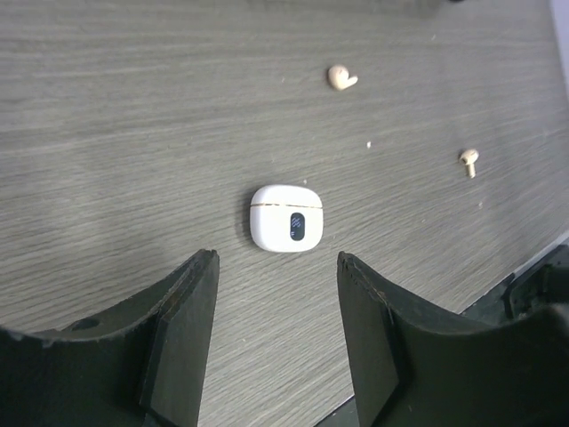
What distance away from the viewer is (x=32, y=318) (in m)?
0.166

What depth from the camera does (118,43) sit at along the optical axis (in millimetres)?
198

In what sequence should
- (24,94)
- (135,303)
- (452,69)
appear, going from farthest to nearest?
(452,69) → (24,94) → (135,303)

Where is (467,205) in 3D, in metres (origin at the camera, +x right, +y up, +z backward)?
(0.201, 0.012, -0.383)

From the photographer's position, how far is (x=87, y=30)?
7.44 inches

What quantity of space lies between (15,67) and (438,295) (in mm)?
365

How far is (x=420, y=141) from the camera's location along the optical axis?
1.133 ft

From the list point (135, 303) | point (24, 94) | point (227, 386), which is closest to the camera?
point (135, 303)

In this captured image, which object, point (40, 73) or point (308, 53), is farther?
point (308, 53)

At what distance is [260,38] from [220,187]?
116mm

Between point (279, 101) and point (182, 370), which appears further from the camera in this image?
point (279, 101)

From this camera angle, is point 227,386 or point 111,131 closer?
point 111,131

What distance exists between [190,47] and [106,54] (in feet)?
0.169

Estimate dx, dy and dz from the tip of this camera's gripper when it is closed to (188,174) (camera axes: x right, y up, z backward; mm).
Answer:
(-56, 43, -65)

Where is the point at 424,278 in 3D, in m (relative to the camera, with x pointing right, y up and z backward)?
(0.133, -0.060, -0.332)

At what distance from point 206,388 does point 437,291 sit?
0.239 metres

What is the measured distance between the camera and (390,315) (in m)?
0.080

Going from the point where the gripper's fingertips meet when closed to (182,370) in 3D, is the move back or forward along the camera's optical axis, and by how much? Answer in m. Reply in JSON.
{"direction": "back", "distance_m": 0.054}

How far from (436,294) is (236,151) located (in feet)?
0.796

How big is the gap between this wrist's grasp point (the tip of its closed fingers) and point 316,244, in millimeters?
94

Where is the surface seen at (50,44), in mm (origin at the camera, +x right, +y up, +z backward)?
(-122, 89, -179)

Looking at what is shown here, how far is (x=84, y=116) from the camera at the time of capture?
0.185 meters

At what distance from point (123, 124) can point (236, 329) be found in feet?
0.460

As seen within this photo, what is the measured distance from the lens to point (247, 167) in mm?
237

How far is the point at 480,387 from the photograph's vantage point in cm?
4.9

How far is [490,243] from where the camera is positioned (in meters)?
0.404

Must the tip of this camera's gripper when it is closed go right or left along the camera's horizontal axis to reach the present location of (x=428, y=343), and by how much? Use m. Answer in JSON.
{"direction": "right", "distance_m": 0.027}
